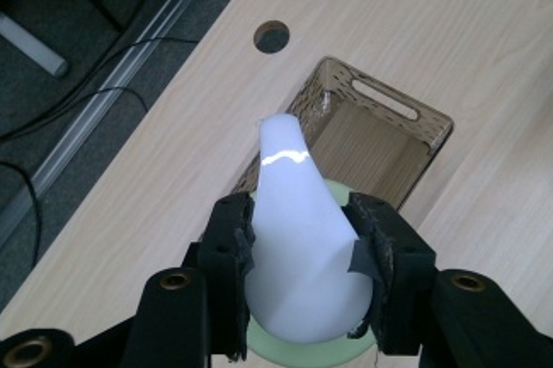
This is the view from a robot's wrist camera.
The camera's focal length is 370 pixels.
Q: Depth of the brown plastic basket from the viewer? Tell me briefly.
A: The brown plastic basket sits about 0.451 m away.
